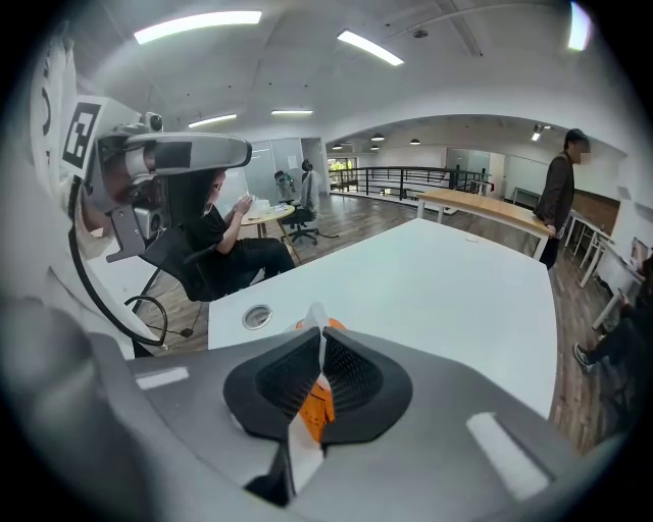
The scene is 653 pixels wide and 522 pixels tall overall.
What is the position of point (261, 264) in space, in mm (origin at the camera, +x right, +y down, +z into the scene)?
(-464, 85, 1070)

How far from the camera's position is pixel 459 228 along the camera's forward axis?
196.8 cm

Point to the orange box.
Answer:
(320,405)

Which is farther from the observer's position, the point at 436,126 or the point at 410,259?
the point at 436,126

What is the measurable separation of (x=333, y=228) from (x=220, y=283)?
1.946 meters

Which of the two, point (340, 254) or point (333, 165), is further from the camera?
point (333, 165)

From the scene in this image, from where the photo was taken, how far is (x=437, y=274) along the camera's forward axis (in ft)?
1.128

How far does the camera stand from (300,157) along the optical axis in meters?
4.384

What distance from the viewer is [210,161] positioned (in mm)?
100

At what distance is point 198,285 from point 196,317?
20.45 inches

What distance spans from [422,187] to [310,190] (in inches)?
148.08

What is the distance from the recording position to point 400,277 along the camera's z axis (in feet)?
1.195

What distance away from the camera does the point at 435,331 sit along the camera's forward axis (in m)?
0.228

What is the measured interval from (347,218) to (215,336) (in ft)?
9.352

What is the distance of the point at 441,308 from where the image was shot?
264 mm

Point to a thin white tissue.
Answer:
[316, 318]

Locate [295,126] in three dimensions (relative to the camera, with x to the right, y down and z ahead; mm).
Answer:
(-909, -3819, 3847)

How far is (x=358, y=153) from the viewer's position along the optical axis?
4.630 metres

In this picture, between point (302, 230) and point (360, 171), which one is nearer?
point (302, 230)
